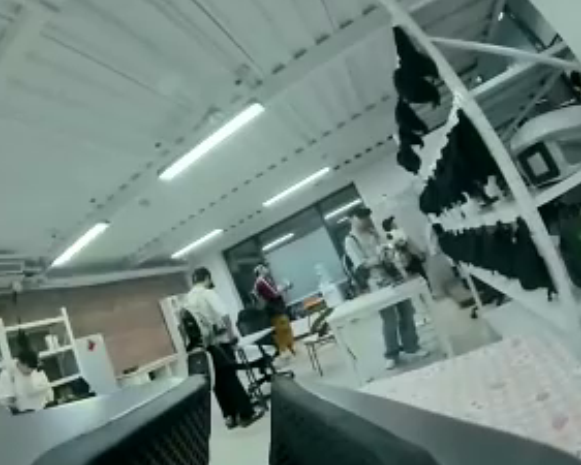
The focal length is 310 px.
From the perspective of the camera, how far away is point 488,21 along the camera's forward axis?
4.594 feet

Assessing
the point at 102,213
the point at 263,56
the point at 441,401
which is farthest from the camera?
the point at 102,213

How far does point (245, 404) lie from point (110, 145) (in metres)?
2.910

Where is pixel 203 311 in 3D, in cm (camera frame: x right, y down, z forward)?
(-85.7, 79.8, 298.9)

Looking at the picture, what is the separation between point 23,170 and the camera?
2212mm

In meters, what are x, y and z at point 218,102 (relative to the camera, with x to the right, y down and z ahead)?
(-0.676, -1.273, 2.828)

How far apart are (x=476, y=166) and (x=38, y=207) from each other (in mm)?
3907

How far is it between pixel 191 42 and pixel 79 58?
82.1 centimetres

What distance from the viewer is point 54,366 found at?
3.384 m

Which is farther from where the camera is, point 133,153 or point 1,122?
point 133,153

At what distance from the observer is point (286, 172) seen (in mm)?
4848

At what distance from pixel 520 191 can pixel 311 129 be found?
3.466 metres

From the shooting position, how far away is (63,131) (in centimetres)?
211.0

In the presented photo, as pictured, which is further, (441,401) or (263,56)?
(263,56)

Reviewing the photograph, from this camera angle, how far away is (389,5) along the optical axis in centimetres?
109.6

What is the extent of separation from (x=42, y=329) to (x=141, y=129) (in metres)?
3.262

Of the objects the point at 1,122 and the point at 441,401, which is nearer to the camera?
the point at 441,401

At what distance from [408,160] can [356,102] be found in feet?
5.700

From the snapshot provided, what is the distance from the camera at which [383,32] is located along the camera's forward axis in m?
2.794

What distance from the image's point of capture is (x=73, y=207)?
126.06 inches

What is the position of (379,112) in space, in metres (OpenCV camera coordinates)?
(1.354, -1.766, 4.482)

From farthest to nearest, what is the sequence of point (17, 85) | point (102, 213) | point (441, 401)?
point (102, 213)
point (17, 85)
point (441, 401)

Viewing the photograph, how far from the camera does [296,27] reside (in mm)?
2352
